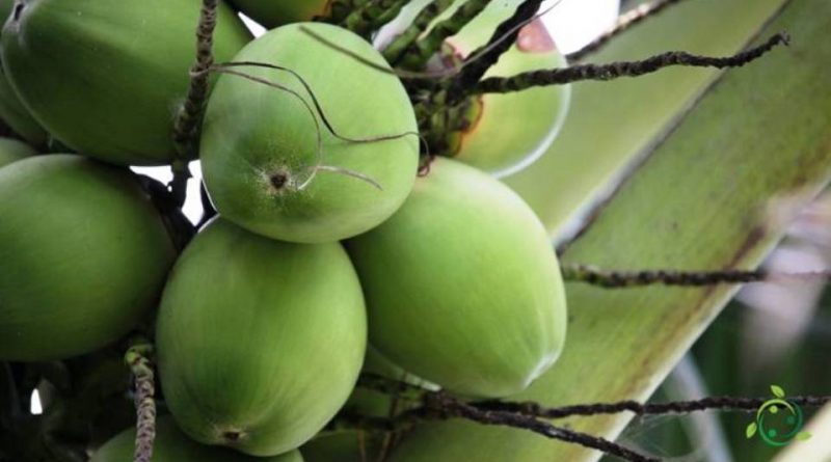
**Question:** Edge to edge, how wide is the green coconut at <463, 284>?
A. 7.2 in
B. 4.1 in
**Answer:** A

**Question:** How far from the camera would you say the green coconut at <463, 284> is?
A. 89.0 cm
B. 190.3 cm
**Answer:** B

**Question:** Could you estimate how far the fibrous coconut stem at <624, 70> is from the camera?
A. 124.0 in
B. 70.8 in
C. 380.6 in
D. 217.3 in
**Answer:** B

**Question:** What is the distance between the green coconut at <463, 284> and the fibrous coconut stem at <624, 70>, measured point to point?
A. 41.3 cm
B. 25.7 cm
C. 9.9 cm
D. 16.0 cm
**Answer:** B

